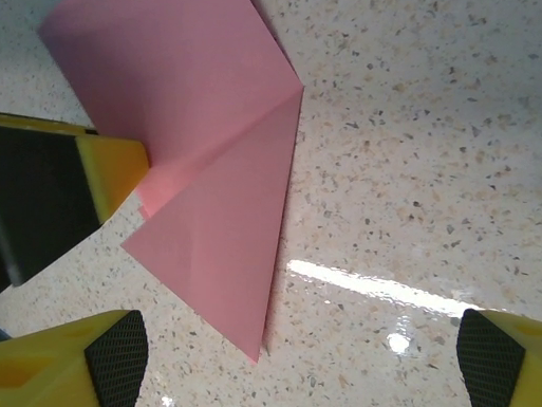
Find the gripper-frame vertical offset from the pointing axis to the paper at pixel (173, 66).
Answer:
Up 0.033 metres.
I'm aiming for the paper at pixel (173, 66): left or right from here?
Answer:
Left.
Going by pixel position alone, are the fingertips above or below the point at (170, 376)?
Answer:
Above.
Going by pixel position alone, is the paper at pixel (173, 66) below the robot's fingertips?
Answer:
No.
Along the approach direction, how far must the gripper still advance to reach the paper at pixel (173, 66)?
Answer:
About 0.129 metres.
